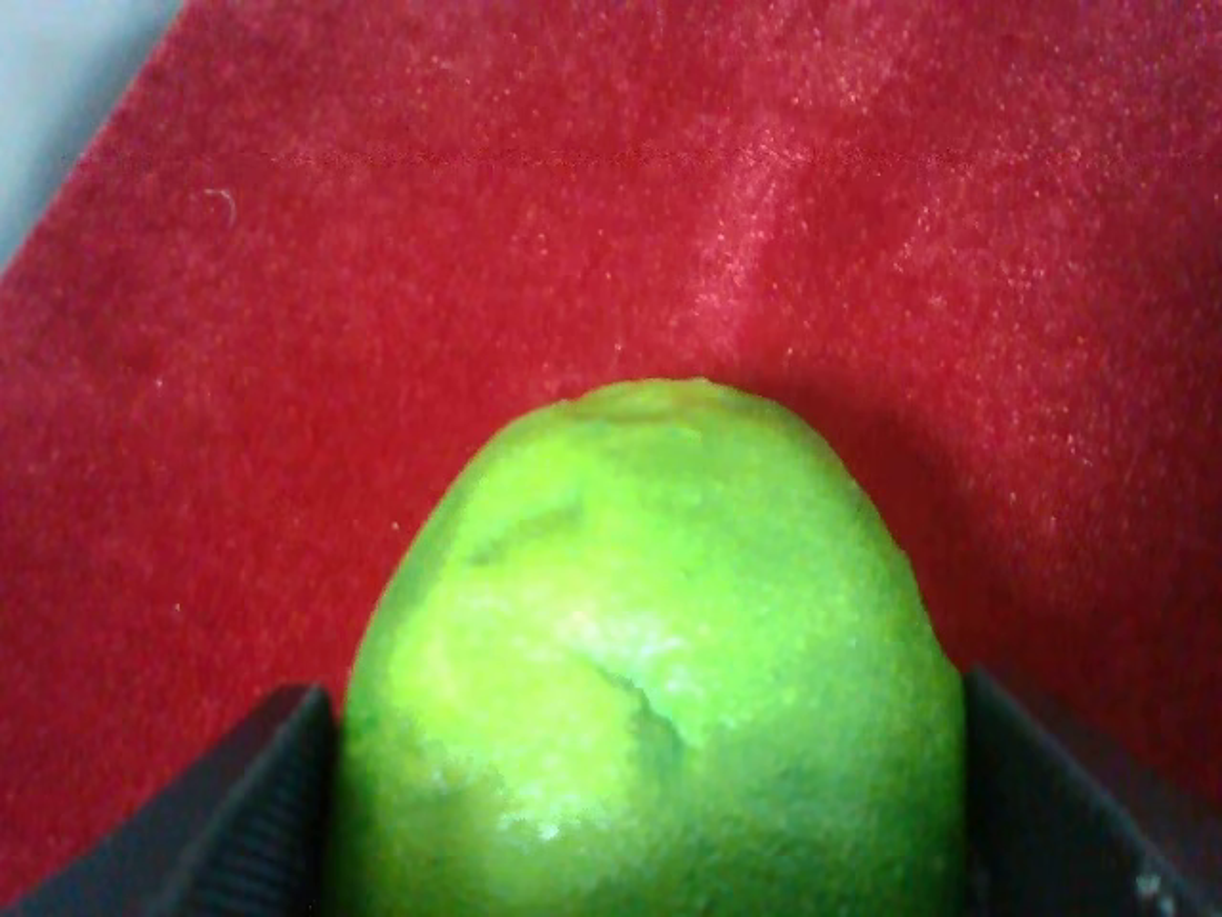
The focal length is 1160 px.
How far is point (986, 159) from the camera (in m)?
0.17
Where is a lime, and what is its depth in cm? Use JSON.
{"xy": [650, 669], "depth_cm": 9.3}
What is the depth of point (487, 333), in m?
0.17
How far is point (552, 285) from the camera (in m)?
0.17
